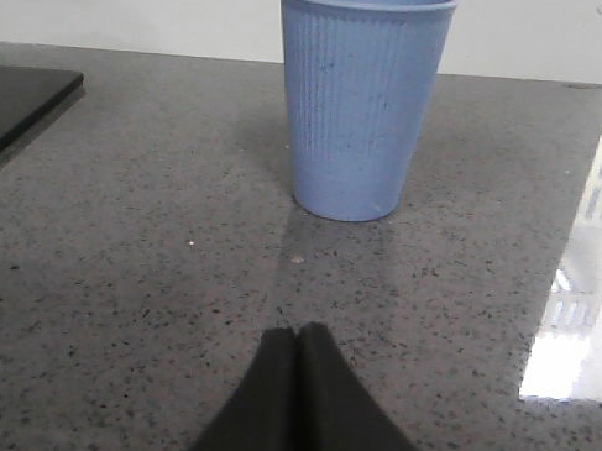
Work out how far the surface at (501, 429) is from the camera's viewpoint. Spell it out.
twenty centimetres
What is the distance between the surface at (8, 61) and the surface at (376, 103), measured point to point? Spell it out.
thirty-seven centimetres
Estimate how far from the lens the surface at (8, 61) is. Spell it out.
fifty centimetres
Which one is closer to the lens, the surface at (221, 46) or the surface at (376, 103), in this image?
the surface at (376, 103)
Next, the distance between the surface at (365, 33) and the surface at (221, 46). Spell it out.
thirty-three centimetres
depth from camera for the surface at (116, 277)
Spell it out.
twenty-five centimetres
the depth at the surface at (593, 6)? Spell it out.
fifty-three centimetres
How far apart, point to point, are the surface at (116, 277) and the surface at (501, 429)? Spell it out.
sixteen centimetres
